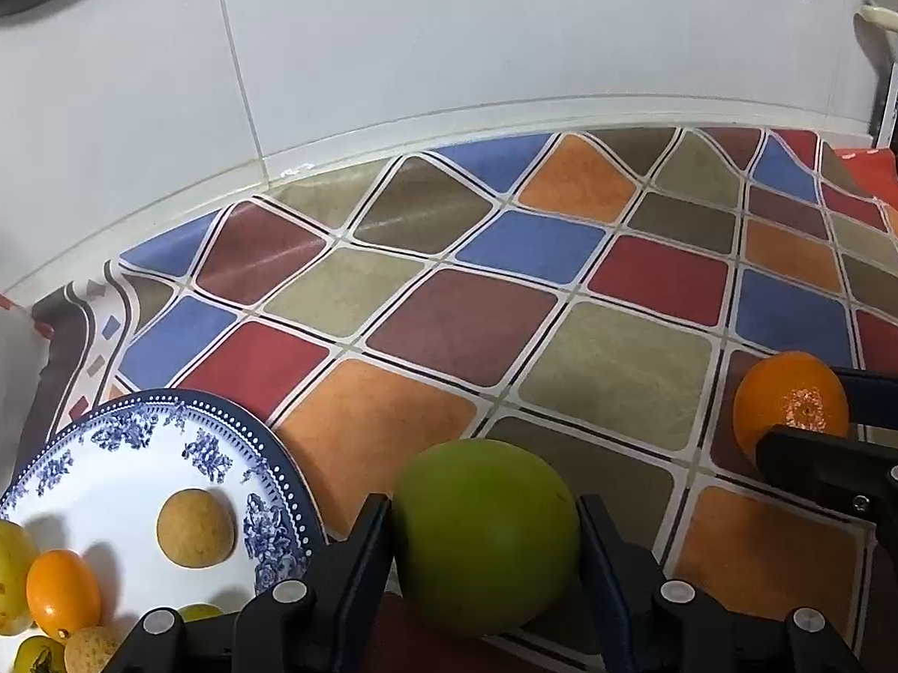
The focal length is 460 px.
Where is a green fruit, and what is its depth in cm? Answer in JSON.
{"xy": [485, 519], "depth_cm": 9.4}
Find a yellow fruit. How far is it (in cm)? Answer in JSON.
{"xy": [193, 522], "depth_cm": 12.1}
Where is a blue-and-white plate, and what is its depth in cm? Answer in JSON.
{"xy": [94, 492], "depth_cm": 14.7}
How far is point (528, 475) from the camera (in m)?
0.103
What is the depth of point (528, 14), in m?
0.234
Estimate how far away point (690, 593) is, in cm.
7.4
